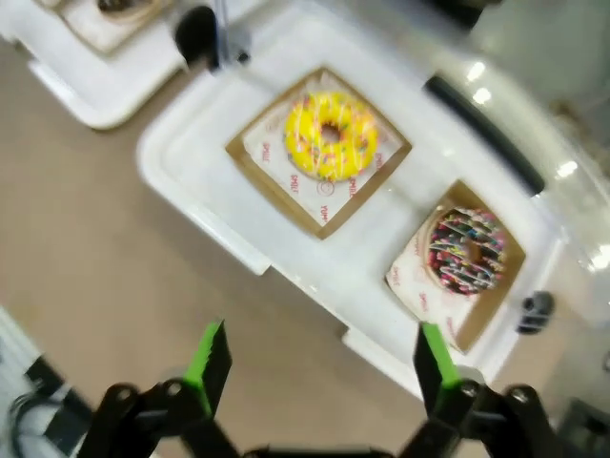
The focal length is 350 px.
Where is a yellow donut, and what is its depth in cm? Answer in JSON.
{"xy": [334, 161], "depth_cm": 32.2}
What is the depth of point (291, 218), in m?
0.337
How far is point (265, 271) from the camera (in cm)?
34.1
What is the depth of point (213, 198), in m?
0.333
